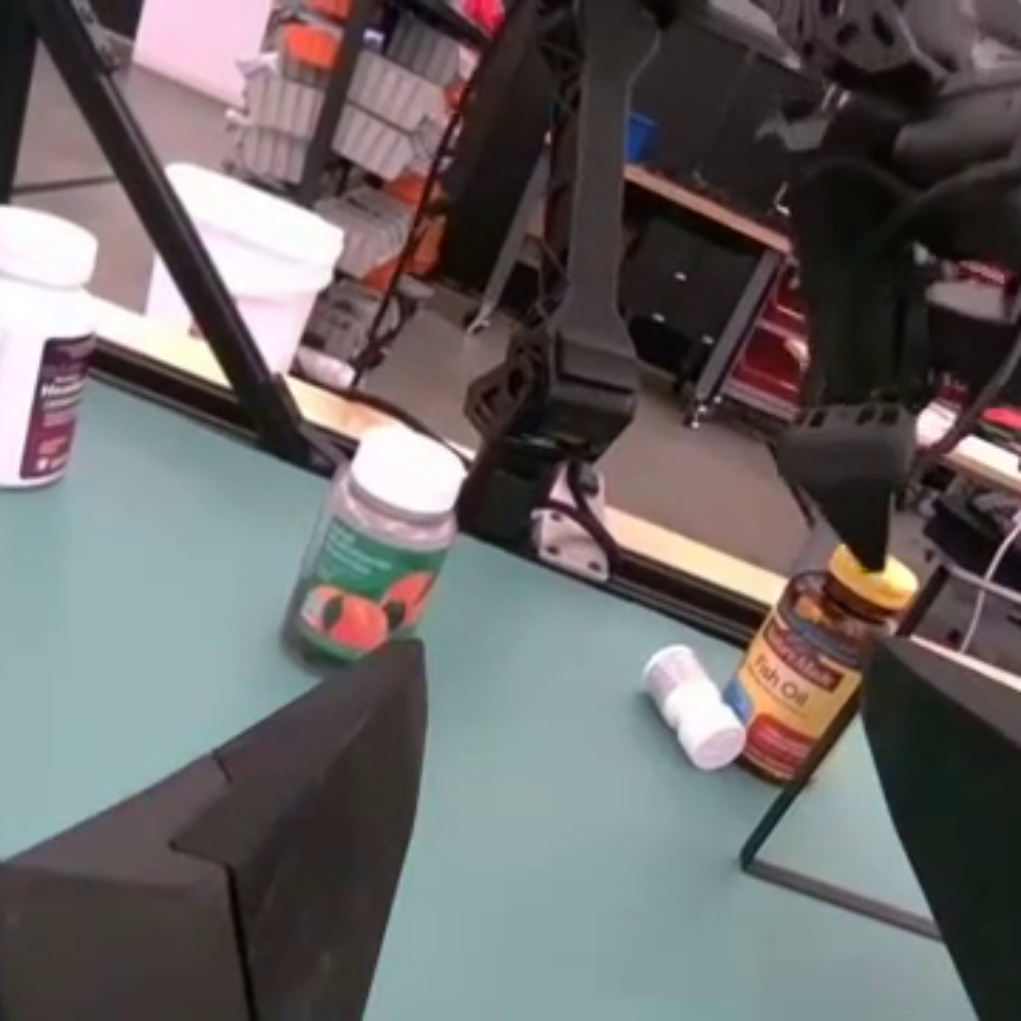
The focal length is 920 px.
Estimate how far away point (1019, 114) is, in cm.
34.4
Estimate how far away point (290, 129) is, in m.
2.493
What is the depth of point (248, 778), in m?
0.070
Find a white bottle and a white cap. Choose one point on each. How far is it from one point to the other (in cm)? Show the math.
White bottle: at (18, 353), depth ≈ 43.0 cm
White cap: at (29, 245), depth ≈ 42.3 cm
Difference in the image plane ≈ 5.0 cm
Depth difference = 43.0 - 42.3 = 0.7 cm
Straight-line distance = √(difference in the image plane² + depth difference²) = √(5.0² + 0.7²) = 5.0 cm
